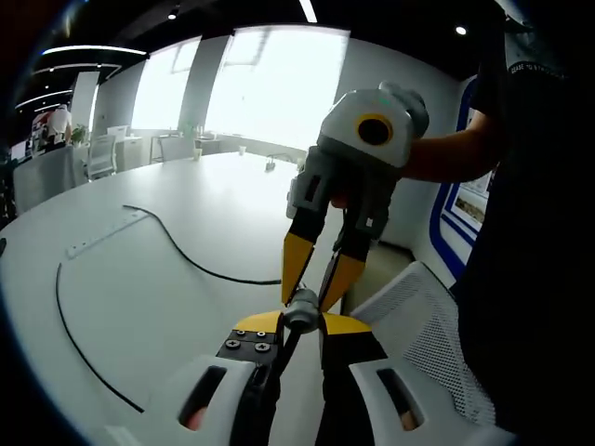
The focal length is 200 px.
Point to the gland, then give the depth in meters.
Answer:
[299,311], 0.111 meters

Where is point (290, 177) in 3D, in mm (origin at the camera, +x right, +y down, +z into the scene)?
(-68, -319, 1292)

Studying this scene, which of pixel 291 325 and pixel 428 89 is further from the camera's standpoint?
pixel 428 89

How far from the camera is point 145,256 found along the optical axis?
325 millimetres

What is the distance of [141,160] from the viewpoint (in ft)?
8.595

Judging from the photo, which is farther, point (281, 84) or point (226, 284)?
point (281, 84)

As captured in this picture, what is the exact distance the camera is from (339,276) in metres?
0.136

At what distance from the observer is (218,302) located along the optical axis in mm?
299

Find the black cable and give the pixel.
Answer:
[244, 281]

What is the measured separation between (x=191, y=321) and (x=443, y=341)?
0.357 meters

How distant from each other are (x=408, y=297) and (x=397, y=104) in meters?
0.268

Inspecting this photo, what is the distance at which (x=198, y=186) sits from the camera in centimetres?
77.6

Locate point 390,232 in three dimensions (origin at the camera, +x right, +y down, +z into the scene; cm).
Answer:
(116.0, 9.4, 237.7)

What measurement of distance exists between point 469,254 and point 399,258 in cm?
111.5

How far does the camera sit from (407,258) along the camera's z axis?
2.324 m

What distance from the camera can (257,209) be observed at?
0.695 metres

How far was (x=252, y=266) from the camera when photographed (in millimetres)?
411

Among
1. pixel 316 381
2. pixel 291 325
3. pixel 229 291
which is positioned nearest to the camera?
pixel 291 325

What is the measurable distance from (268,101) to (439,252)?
281.1cm
